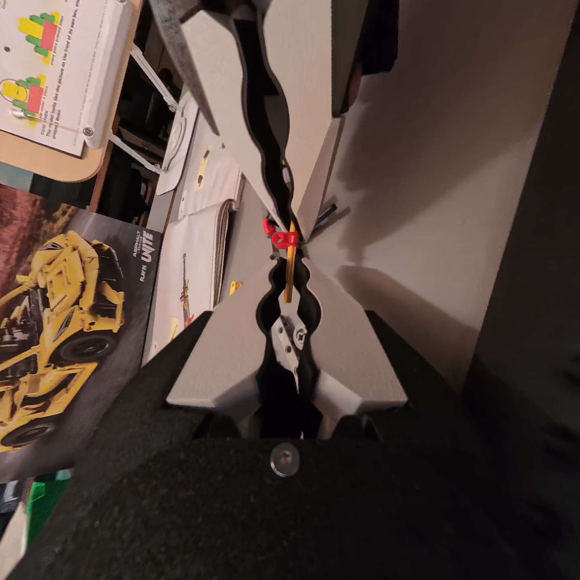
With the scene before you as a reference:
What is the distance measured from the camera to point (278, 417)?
0.529 ft

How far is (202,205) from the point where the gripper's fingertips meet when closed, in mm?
241

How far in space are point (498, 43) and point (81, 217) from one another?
1.669 feet

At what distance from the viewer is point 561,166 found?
81 mm

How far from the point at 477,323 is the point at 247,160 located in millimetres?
130

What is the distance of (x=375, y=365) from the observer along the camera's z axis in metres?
0.07

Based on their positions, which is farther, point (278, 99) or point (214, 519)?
point (278, 99)

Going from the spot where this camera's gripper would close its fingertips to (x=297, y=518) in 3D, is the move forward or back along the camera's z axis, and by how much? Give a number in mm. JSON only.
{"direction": "back", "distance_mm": 111}

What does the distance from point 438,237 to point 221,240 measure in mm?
205

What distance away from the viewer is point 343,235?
0.16 meters

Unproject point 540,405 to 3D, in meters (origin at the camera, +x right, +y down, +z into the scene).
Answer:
(0.074, 0.034, 0.072)

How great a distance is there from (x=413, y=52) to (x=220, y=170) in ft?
0.76

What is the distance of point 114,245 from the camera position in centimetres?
41.2

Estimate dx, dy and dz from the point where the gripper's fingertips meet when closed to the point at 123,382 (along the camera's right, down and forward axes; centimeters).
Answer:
(-27.0, 16.5, 24.2)

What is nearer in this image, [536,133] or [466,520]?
[466,520]

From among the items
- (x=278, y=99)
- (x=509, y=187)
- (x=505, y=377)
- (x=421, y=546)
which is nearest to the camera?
(x=421, y=546)

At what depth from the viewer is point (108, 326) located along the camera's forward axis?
391 millimetres

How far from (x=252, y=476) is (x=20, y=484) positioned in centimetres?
186.0

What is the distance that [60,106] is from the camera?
34.6 centimetres

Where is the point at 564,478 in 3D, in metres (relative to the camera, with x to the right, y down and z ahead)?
(0.075, 0.051, 0.066)

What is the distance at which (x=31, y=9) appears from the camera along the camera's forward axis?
1.067ft

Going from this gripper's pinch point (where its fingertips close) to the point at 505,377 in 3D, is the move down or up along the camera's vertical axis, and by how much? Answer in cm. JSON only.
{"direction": "down", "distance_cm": 4.4}

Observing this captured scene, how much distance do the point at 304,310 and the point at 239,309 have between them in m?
0.03

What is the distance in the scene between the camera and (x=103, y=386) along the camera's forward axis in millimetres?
376

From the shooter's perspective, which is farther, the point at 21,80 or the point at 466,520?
the point at 21,80

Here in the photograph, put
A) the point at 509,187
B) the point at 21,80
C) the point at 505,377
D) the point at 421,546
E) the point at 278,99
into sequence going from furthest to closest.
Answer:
the point at 21,80
the point at 278,99
the point at 509,187
the point at 505,377
the point at 421,546

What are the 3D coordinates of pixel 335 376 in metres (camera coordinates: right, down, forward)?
(0.013, 0.025, 0.071)
